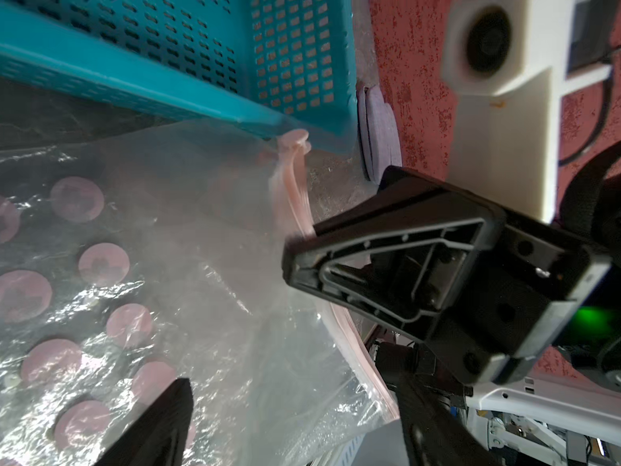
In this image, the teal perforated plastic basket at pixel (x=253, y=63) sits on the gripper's left.
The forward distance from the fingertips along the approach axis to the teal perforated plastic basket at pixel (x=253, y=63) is 25.5 centimetres.
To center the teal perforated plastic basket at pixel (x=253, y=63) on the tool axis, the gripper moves 4.1 centimetres to the left and 11.2 centimetres up.
